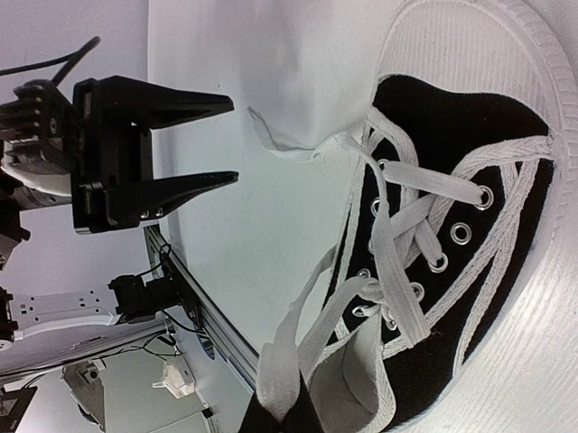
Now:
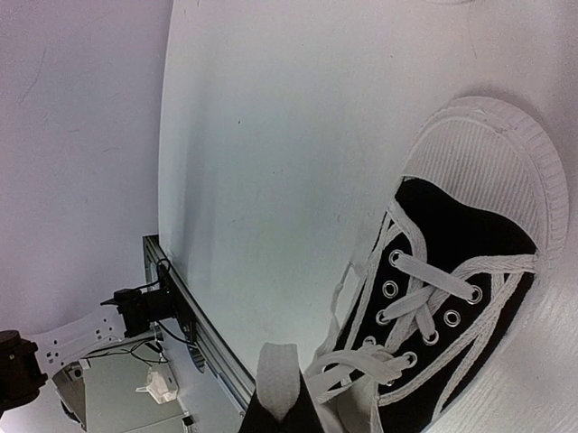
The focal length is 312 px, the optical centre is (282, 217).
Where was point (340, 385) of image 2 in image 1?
[335, 338]
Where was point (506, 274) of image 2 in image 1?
[518, 163]
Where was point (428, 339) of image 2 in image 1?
[435, 265]
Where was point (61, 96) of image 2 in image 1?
hidden
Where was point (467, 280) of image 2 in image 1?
[472, 180]
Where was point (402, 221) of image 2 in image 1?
[383, 126]
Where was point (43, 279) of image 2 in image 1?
[48, 280]
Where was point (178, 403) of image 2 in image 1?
[197, 396]
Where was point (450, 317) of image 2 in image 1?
[458, 232]
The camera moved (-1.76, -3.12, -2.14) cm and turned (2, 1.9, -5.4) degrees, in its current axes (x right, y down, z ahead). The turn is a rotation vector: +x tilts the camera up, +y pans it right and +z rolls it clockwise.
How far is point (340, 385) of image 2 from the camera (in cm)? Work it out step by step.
Match in image 1: (335, 338)
Lens distortion: too large to triangulate
Depth ≈ 15.6 cm
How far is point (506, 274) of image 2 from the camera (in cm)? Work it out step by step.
Match in image 1: (518, 163)
Lens distortion: too large to triangulate
Depth ≈ 10.5 cm
